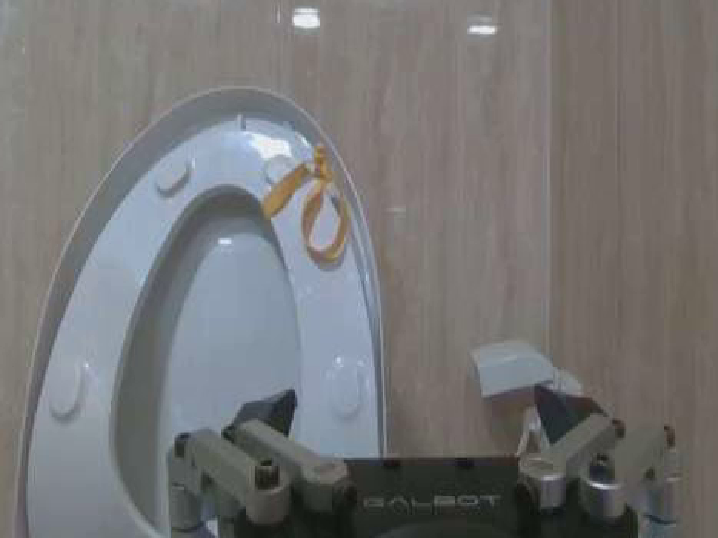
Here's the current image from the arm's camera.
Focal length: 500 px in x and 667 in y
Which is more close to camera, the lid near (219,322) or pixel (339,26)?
lid near (219,322)
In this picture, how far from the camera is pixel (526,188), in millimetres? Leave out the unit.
831
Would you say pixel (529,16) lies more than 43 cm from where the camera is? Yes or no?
yes
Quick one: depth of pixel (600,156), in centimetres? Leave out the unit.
63.5
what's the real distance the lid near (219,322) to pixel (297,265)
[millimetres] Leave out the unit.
123
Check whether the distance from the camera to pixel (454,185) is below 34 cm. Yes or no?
no
